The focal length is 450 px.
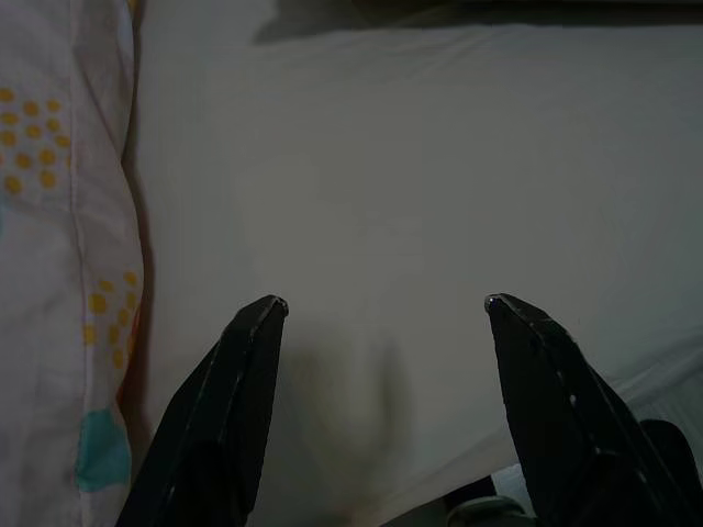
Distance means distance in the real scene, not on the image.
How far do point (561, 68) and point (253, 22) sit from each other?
0.24 meters

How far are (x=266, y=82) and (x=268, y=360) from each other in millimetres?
290

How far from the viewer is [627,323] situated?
0.25m

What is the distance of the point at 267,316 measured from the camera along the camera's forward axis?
3.80 inches

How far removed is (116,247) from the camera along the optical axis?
0.26 m

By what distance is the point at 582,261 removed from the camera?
10.38 inches

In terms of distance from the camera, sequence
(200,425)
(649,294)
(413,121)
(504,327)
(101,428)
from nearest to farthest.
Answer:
(200,425), (504,327), (101,428), (649,294), (413,121)

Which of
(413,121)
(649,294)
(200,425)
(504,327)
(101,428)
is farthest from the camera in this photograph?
(413,121)

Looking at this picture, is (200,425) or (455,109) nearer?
(200,425)

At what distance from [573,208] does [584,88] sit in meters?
0.10

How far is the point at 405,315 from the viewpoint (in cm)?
26.0

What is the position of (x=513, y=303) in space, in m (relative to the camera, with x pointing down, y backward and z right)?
(0.009, -0.101, 0.036)

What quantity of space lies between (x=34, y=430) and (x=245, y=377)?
17.2cm

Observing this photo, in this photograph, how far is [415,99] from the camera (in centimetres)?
31.5

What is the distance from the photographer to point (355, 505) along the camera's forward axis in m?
0.23

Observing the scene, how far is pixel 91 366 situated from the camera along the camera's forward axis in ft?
0.71

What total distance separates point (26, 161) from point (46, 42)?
0.265ft

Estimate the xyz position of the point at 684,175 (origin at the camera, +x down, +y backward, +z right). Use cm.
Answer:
(-5.6, -28.0, 20.6)

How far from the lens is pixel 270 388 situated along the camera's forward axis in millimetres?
99

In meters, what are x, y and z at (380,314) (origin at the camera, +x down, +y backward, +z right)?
(0.029, -0.262, 0.014)

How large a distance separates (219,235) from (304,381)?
11.2 cm

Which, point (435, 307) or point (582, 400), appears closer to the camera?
point (582, 400)
